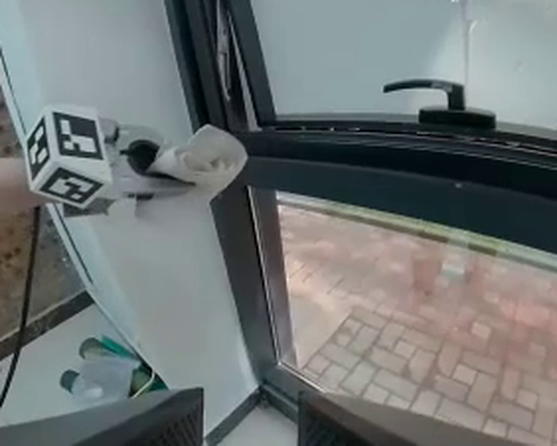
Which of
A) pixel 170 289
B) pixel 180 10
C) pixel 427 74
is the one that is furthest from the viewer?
pixel 170 289

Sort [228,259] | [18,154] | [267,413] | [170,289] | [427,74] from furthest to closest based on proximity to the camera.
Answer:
[18,154], [267,413], [228,259], [170,289], [427,74]

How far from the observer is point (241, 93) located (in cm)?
58.2

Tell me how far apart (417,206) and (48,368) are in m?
1.685

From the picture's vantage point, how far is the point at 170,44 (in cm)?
50.5

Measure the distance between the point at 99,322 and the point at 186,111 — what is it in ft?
4.531

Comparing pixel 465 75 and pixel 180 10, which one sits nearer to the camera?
pixel 465 75

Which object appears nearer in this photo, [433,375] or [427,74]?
[427,74]

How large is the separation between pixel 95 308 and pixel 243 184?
4.868 ft

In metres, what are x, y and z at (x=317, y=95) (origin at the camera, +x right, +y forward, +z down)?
(0.073, 0.541, -0.237)

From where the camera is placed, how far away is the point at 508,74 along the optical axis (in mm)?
333

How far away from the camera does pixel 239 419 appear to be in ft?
2.951

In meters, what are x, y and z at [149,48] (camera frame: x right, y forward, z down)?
(-0.228, 0.480, -0.323)

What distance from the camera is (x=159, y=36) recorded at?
486 millimetres

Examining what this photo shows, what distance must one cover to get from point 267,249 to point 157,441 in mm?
728

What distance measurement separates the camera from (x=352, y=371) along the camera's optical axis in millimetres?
1138

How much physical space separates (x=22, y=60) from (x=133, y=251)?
0.418 meters

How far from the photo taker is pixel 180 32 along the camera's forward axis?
484 millimetres

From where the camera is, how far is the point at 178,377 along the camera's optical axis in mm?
701

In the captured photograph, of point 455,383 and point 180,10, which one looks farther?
point 455,383

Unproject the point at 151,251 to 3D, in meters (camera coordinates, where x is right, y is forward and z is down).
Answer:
(-0.261, 0.578, 0.056)

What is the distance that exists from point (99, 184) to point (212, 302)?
52.1cm

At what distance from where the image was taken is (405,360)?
1133 mm
